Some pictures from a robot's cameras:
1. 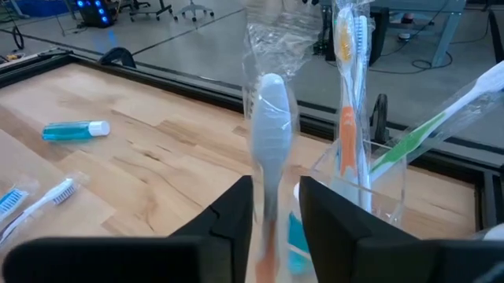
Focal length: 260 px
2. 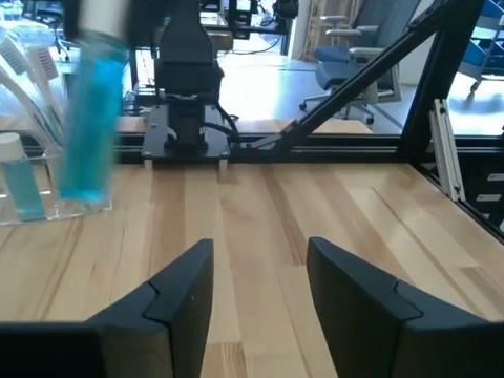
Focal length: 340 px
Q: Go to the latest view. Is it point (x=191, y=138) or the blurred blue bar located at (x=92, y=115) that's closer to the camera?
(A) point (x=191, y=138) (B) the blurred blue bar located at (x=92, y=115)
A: B
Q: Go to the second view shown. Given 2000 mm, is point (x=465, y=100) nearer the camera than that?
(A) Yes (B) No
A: B
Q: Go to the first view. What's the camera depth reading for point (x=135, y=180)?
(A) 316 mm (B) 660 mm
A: A
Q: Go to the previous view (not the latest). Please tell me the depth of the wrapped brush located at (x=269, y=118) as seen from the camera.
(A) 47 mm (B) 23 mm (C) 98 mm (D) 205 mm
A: C
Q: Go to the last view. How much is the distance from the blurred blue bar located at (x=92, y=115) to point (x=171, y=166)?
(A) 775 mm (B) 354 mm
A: B
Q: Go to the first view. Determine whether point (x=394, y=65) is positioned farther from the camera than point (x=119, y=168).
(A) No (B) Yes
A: B
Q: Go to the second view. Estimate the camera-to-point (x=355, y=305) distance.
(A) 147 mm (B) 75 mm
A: B
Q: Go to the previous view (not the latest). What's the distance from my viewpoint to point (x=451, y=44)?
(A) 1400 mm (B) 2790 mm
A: B
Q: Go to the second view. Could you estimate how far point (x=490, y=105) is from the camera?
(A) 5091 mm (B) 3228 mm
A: B
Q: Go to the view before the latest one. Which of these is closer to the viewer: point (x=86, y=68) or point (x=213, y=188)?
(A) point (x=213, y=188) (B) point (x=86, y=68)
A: A
